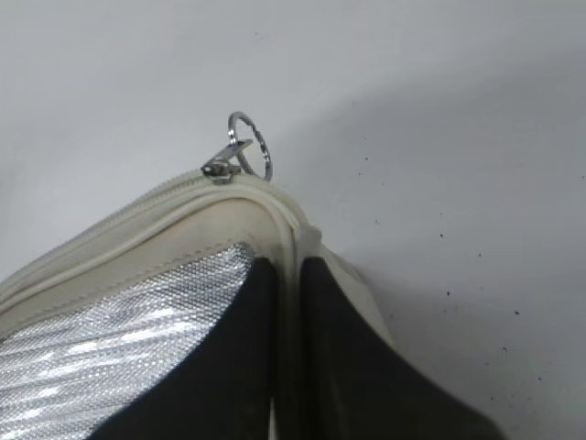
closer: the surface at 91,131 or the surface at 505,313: the surface at 505,313
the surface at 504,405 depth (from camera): 21.3 centimeters
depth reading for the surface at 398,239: 25.0 centimeters
